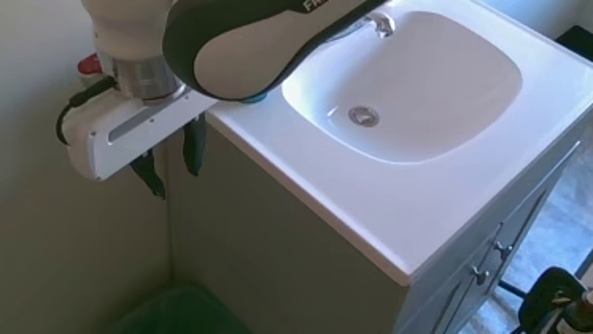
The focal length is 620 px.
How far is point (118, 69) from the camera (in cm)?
56.1
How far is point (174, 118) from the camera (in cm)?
64.8
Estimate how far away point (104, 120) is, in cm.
57.5
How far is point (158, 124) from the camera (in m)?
0.635
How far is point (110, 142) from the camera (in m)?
0.596
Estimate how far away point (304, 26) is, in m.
0.456
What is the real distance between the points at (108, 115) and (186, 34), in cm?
17.1
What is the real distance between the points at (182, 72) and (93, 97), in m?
0.144
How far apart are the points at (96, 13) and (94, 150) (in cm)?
13.4
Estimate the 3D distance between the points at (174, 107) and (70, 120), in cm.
10.8
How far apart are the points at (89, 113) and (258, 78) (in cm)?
19.5
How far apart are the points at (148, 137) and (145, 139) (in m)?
0.004
